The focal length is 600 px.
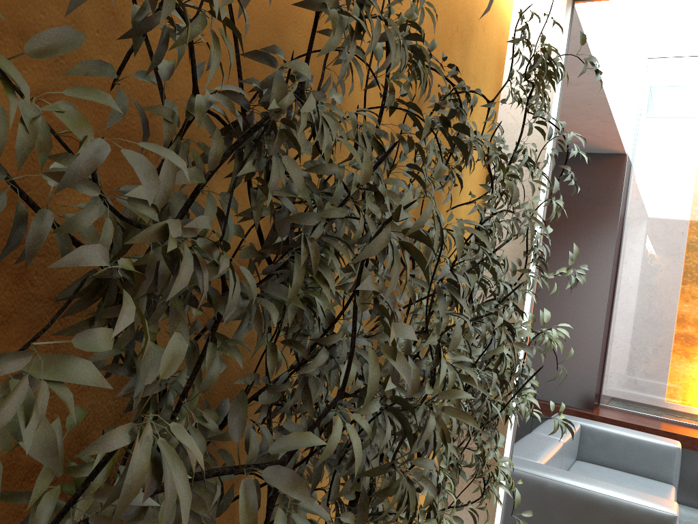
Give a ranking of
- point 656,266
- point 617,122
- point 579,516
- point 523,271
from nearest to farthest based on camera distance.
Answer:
point 523,271
point 579,516
point 617,122
point 656,266

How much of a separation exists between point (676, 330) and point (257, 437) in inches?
224

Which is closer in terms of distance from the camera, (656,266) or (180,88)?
(180,88)

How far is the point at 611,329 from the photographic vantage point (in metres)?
5.95

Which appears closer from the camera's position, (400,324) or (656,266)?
(400,324)

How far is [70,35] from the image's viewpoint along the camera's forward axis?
2.19 ft

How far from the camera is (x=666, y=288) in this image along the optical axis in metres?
5.75

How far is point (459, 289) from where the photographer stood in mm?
1186

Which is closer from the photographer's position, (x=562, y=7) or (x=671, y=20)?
(x=562, y=7)

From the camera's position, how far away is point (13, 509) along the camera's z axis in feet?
3.17

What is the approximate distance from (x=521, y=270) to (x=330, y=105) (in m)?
1.60

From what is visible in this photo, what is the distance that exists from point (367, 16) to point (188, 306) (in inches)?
23.3

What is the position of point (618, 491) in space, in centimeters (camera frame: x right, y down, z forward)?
(134, 114, 300)

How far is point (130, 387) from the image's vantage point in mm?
920

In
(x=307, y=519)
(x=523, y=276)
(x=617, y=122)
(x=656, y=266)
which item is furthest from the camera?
(x=656, y=266)

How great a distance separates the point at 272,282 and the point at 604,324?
519cm

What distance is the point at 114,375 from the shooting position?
1.11m

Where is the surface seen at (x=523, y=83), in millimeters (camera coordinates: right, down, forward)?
(826, -845, 2866)

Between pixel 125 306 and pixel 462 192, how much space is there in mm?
2239

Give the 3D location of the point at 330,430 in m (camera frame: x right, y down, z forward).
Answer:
(-0.04, 0.36, 1.29)

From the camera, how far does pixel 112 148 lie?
41.3 inches

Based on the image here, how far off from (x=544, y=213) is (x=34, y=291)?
2.42 metres

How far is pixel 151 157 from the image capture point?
1.12 m
